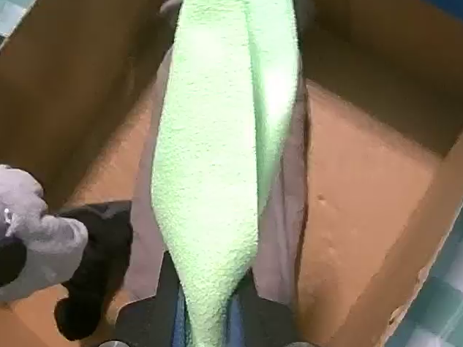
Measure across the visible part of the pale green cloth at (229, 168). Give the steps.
True size ≈ 2.9 cm
Endpoints: (154, 153), (273, 177)
Size in the image = √((273 - 154)² + (177 - 153)²) = 121 px
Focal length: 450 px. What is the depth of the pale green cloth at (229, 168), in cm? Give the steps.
Distance = focal length · true size / size in the image = 450 · 2.9 / 121 = 10.8 cm
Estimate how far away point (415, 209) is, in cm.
24.9
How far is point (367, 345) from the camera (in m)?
0.151
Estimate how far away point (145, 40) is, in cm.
32.6
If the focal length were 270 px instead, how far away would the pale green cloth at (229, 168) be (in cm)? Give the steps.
Distance = focal length · true size / size in the image = 270 · 2.9 / 121 = 6.5 cm
